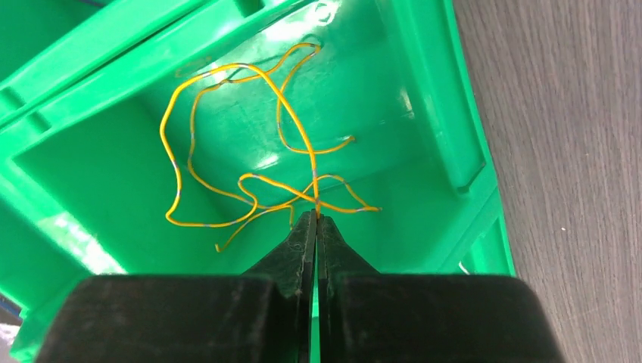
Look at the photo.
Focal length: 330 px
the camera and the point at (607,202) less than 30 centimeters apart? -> yes
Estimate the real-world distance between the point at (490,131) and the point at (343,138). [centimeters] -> Roughly 8.0 centimeters.
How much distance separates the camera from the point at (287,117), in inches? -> Roughly 7.2 inches from the viewpoint.
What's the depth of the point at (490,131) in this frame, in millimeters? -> It's roughly 177 millimeters from the lens.
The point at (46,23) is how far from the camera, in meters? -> Depth: 0.152 meters.
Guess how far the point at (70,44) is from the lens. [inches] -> It's 3.8 inches away.
